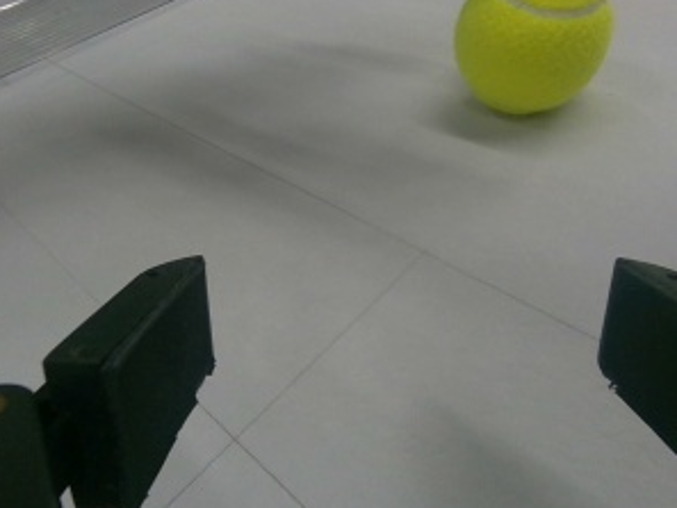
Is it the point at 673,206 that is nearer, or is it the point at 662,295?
the point at 662,295

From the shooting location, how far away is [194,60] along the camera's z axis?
339mm

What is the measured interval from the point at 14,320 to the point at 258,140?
0.443 feet

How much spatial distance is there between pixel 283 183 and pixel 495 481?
0.504 ft

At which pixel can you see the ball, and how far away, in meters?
(534, 44), 0.196 meters

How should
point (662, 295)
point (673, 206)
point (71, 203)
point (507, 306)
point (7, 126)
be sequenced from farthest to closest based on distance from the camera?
point (7, 126) > point (71, 203) > point (673, 206) > point (507, 306) > point (662, 295)

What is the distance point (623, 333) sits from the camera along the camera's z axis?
0.09 m

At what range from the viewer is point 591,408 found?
137mm

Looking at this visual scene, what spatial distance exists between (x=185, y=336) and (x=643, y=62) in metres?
0.29

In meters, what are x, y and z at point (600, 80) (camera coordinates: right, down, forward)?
(0.138, -0.091, 0.254)

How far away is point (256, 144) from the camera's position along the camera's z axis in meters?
0.26

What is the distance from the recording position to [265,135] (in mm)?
262

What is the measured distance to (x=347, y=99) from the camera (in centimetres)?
27.6

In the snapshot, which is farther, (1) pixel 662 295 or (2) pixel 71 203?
(2) pixel 71 203

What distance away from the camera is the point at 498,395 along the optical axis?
0.14 meters

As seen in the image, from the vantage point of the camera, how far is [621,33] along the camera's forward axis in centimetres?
28.9

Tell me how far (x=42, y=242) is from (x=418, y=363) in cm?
17.7

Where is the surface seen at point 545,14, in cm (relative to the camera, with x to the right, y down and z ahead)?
(8.2, -9.4, 19.2)
